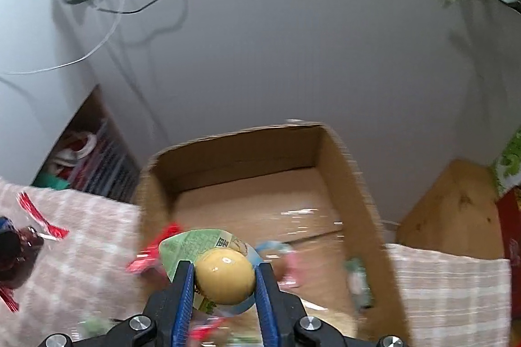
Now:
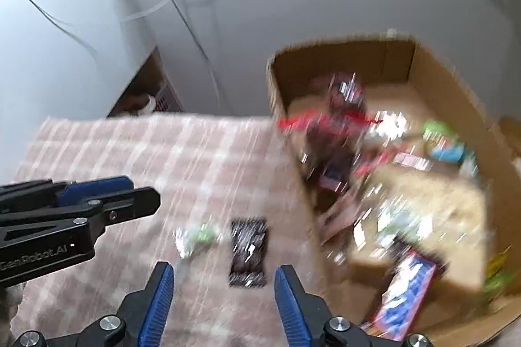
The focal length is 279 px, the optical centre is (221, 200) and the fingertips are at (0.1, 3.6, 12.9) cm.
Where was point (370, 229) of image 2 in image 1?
out of view
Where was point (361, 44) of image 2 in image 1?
[260, 134]
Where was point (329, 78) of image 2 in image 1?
[222, 170]
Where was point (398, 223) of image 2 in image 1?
out of view
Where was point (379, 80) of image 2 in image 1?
[281, 168]
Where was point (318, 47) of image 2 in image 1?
[207, 141]
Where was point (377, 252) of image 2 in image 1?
out of view
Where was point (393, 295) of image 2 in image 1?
out of view
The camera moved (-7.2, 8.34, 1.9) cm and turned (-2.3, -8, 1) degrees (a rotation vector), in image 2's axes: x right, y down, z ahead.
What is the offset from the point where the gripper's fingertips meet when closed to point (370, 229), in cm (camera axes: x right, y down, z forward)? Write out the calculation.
Same point in image 1: out of view, so can't triangulate
Depth ≈ 15.7 cm
Right of the camera ≈ 9.4 cm
Down from the camera ≈ 1.9 cm
Offset = (right, down, depth) - fingertips = (9.4, 1.9, 15.7) - (0.1, 3.6, 12.9) = (9.3, -1.7, 2.8) cm
If I closed now, would that point be between the fingertips? no
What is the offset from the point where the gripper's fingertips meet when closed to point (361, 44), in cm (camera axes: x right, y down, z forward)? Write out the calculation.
Same point in image 1: (260, 134)
Lens distortion: too large to triangulate
Depth ≈ 21.2 cm
Right of the camera ≈ 13.5 cm
Down from the camera ≈ -15.0 cm
Offset = (right, down, depth) - fingertips = (13.5, -15.0, 21.2) - (0.1, 3.6, 12.9) = (13.4, -18.6, 8.3) cm
If I closed now, would that point be between the fingertips? no
